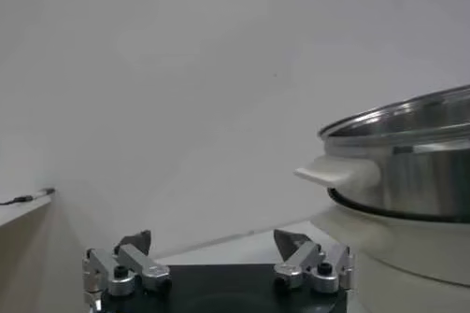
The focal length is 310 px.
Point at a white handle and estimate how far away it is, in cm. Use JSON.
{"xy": [336, 173], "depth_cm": 27.8}
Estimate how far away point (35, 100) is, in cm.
66.4
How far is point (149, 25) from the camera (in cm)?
63.0
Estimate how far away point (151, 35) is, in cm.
63.3
